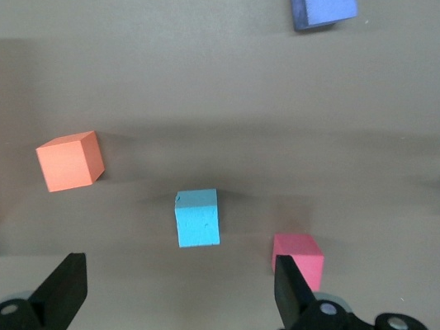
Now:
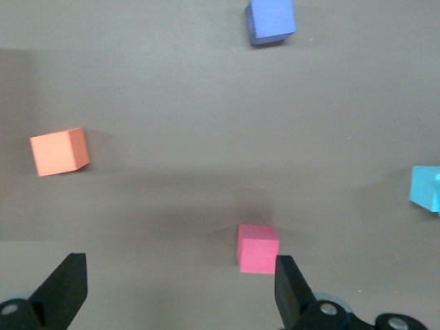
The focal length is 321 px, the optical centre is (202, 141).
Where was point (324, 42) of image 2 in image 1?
[383, 25]
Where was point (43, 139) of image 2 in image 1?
[50, 150]
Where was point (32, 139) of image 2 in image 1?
[38, 150]
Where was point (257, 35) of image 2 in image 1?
[310, 21]
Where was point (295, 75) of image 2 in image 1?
[345, 66]
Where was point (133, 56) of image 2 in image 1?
[152, 45]
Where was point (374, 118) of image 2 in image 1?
[434, 114]
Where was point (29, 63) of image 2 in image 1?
[27, 55]
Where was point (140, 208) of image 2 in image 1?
[164, 219]
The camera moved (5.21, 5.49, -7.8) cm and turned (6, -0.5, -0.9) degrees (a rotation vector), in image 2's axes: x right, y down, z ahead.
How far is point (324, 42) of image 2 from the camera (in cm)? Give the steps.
In image 1: (383, 25)
Lens distortion: small
Without the rotation = (383, 25) rotated by (-6, 0.5, 0.9) degrees = (383, 64)
Disparity in x = 383 - 324 = 59 px
Pixels from centre = 383 - 202 = 181 px
Depth = (focal length · move right - pixels from centre · move ahead) / disparity = (321 · 5.21 - 181 · (-7.8)) / 59 = (1672.41 - (-1411.8)) / 59 = 3084.21 / 59 = 52.3 cm
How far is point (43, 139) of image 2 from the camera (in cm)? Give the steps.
In image 1: (50, 150)
Lens distortion: small
Without the rotation = (50, 150) rotated by (-6, 0.5, 0.9) degrees = (52, 181)
Disparity in y = 181 - 139 = 42 px
Pixels from centre = 181 - 141 = 40 px
Depth = (focal length · move down - pixels from centre · move ahead) / disparity = (321 · 5.49 - 40 · (-7.8)) / 42 = (1762.29 - (-312)) / 42 = 2074.29 / 42 = 49.4 cm
